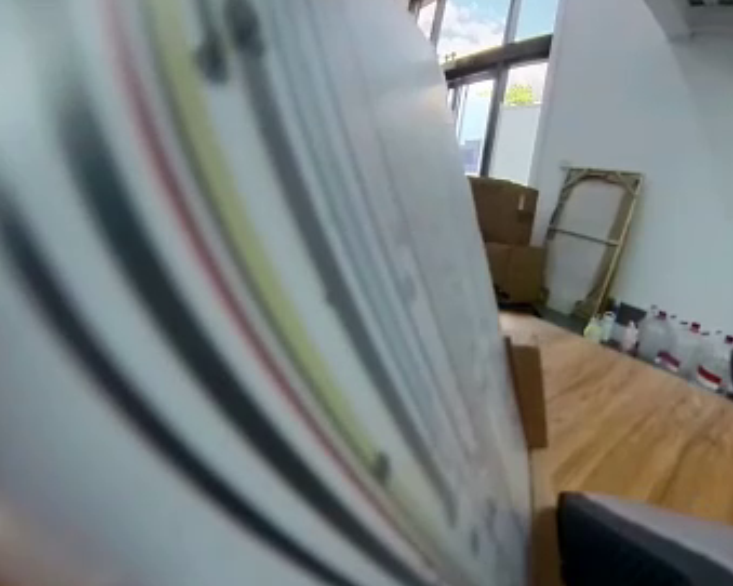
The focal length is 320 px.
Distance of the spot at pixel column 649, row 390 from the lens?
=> 32 cm
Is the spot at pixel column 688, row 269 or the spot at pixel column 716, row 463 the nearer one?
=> the spot at pixel column 716, row 463
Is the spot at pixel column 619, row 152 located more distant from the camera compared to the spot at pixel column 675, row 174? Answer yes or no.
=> yes
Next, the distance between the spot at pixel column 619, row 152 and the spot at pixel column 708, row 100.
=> 79 cm
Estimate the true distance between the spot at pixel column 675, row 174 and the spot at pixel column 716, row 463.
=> 252 cm
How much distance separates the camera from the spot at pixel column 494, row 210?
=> 230 cm
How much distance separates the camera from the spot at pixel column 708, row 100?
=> 132 cm
